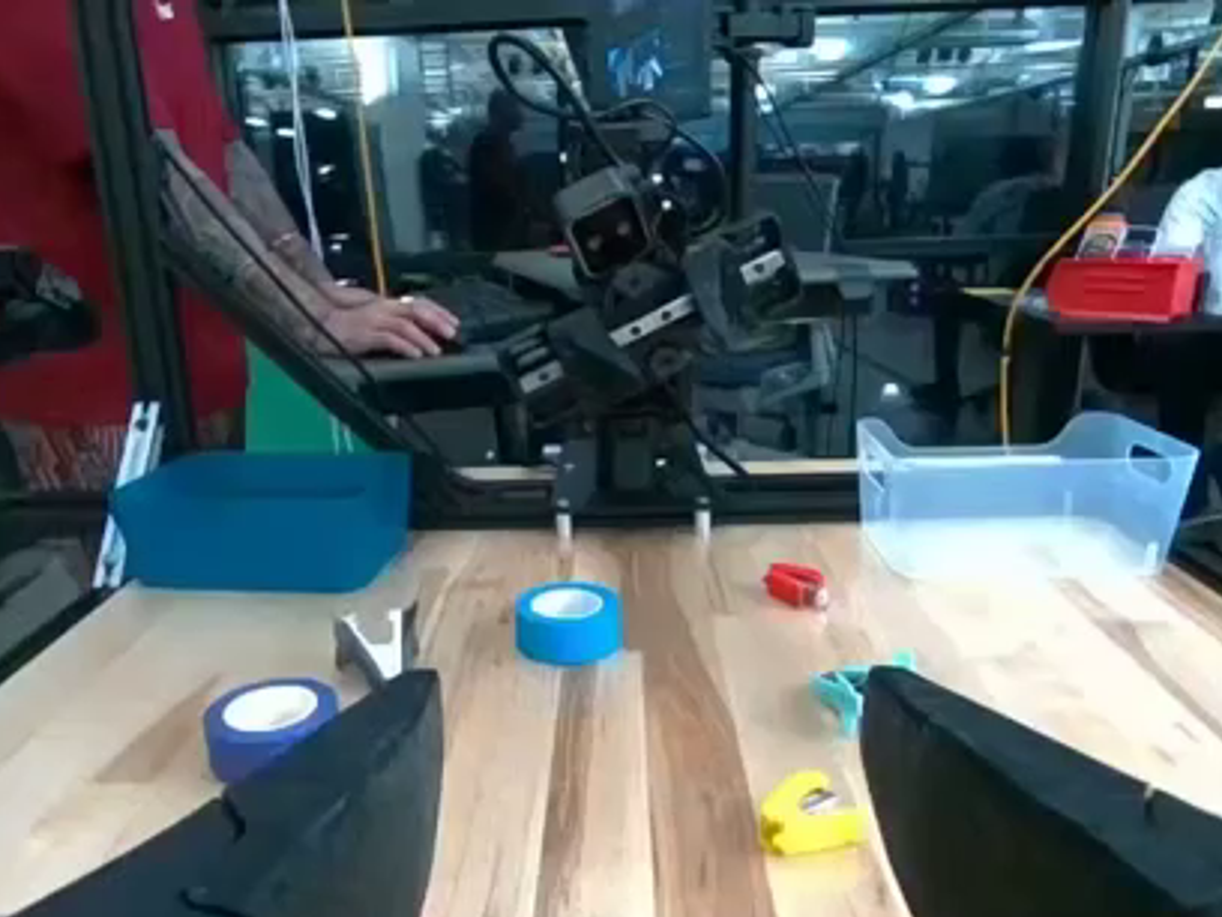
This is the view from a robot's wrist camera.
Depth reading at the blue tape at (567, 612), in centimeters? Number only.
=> 58.1
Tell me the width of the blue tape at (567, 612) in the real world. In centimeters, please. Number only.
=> 6.0
